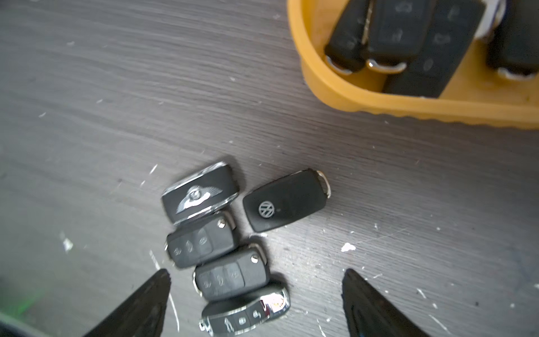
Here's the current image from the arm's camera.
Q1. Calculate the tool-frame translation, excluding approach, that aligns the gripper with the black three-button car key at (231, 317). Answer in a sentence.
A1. The alignment correction needed for the black three-button car key at (231, 317) in the gripper's frame is 25 millimetres to the left and 76 millimetres down.

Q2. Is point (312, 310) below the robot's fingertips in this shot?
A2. Yes.

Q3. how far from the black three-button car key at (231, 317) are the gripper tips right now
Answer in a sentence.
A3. The distance separating the black three-button car key at (231, 317) from the fingertips is 83 millimetres.

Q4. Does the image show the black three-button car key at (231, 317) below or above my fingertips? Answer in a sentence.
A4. The black three-button car key at (231, 317) appears below the fingertips in the image.

